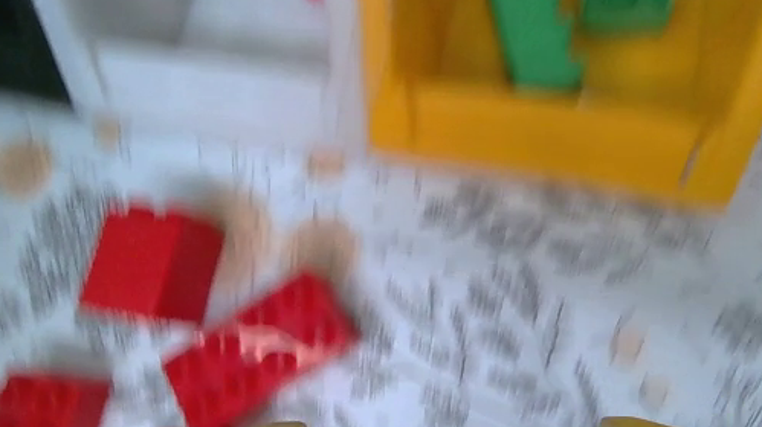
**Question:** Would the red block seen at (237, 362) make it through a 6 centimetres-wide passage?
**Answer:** Yes.

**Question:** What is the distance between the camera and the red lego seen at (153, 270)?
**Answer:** Its depth is about 20.8 centimetres.

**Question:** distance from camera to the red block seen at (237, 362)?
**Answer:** The camera is 20.8 centimetres from the red block seen at (237, 362).

